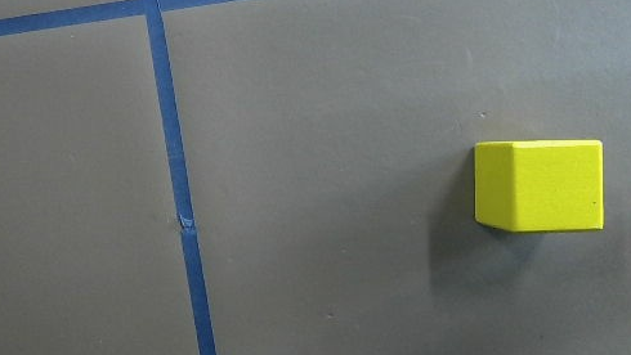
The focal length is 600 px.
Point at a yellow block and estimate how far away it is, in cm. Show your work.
Pixel: (535, 185)
Opposite edges: (539, 140), (539, 230)
Span in the image = 230 - 140 = 90 px
Real span ≈ 4.8 cm
Depth = focal length * real span / span in the image = 600 * 4.8 / 90 = 32.0 cm
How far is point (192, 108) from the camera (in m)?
0.361
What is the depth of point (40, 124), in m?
0.358
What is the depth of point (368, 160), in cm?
36.4
